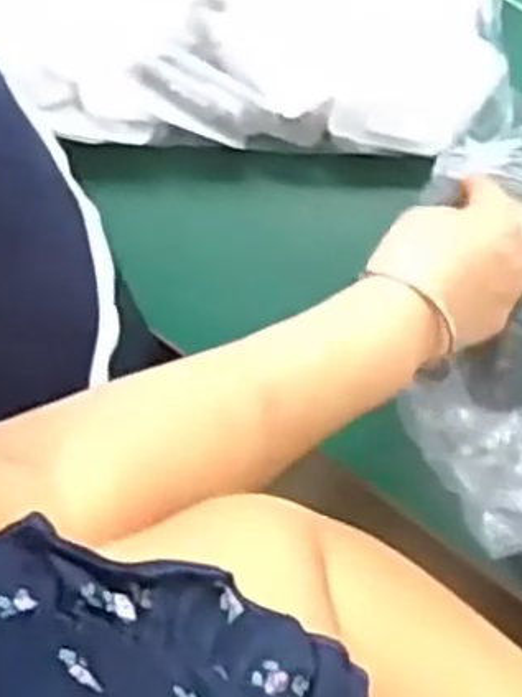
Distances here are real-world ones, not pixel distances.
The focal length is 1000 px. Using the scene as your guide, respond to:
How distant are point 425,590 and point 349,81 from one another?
0.32 m

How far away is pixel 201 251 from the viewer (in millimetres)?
614

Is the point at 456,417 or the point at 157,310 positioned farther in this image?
the point at 157,310

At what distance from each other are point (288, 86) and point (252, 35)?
35 mm

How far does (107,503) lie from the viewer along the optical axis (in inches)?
14.06

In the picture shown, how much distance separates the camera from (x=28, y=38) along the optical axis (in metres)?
0.59

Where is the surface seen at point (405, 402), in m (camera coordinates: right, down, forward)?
(0.079, 0.029, 0.544)

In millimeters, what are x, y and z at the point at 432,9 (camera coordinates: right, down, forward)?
(99, -196, 555)

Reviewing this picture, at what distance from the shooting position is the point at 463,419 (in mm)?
539

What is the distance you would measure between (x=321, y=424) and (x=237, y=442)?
0.184 ft

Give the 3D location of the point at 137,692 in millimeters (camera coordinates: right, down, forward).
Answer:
(-23, 66, 203)

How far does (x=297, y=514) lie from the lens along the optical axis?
13.09 inches

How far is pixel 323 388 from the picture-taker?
431 mm

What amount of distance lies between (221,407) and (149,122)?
9.73 inches

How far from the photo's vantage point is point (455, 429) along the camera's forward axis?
1.760 ft

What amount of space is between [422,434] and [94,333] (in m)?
0.18

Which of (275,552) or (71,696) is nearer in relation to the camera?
(71,696)

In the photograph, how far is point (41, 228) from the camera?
0.47 meters

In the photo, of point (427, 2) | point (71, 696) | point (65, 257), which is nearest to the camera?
point (71, 696)

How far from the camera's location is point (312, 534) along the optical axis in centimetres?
32.8

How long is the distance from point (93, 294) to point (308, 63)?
177 mm

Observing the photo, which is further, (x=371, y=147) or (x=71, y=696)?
(x=371, y=147)

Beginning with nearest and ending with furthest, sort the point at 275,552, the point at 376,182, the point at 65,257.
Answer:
the point at 275,552 → the point at 65,257 → the point at 376,182
